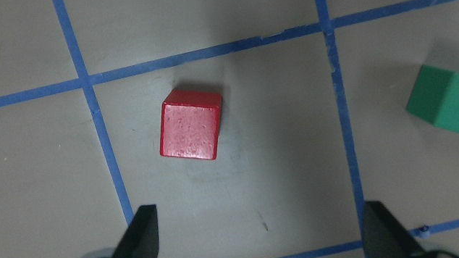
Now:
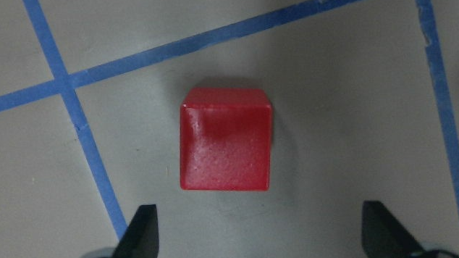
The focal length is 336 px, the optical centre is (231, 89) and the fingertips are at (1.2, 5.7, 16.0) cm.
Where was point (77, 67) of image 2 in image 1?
[95, 71]
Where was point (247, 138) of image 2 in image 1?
[203, 125]
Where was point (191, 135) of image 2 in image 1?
[168, 122]
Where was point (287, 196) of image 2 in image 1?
[235, 167]
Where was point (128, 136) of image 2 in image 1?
[127, 120]
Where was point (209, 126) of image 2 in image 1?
[180, 117]
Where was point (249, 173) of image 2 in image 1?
[204, 148]
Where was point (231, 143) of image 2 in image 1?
[193, 129]
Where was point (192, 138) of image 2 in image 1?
[168, 124]
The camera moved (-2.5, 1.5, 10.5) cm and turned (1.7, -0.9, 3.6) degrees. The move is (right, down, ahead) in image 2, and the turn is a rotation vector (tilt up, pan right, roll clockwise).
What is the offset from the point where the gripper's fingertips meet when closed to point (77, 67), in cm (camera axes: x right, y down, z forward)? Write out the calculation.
Same point in image 1: (95, 71)
Lens distortion: small
Without the rotation = (95, 71) rotated by (-1.7, 0.9, -3.6) degrees = (101, 89)
Disparity in x = 101 − 77 = 24 px
Pixels from centre = 101 − 231 = -130 px
Depth = (focal length × move right − pixels from centre × move ahead) / disparity = (336 × (-2.5) − (-130) × 10.5) / 24 = (-840 − (-1365)) / 24 = 525 / 24 = 21.9 cm
Right of the camera = (x − centre x) × depth / focal length = (77 − 231) × 21.9 / 336 = -10.0 cm
Down from the camera = (y − centre y) × depth / focal length = (67 − 89) × 21.9 / 336 = -1.4 cm
Offset = (right, down, depth) − fingertips = (-10.0, -1.4, 21.9) − (1.2, 5.7, 16.0) = (-11.2, -7.1, 5.9) cm
Between the fingers? no
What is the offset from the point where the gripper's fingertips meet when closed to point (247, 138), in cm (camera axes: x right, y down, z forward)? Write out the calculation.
Same point in image 1: (203, 125)
Lens distortion: small
Without the rotation = (203, 125) rotated by (-1.7, 0.9, -3.6) degrees = (211, 137)
Disparity in x = 211 − 247 = -36 px
Pixels from centre = 211 − 231 = -20 px
Depth = (focal length × move right − pixels from centre × move ahead) / disparity = (336 × (-2.5) − (-20) × 10.5) / (-36) = (-840 − (-210)) / (-36) = -630 / (-36) = 17.5 cm
Right of the camera = (x − centre x) × depth / focal length = (247 − 231) × 17.5 / 336 = 0.8 cm
Down from the camera = (y − centre y) × depth / focal length = (138 − 89) × 17.5 / 336 = 2.6 cm
Offset = (right, down, depth) − fingertips = (0.8, 2.6, 17.5) − (1.2, 5.7, 16.0) = (-0.4, -3.1, 1.5) cm
Between the fingers? no
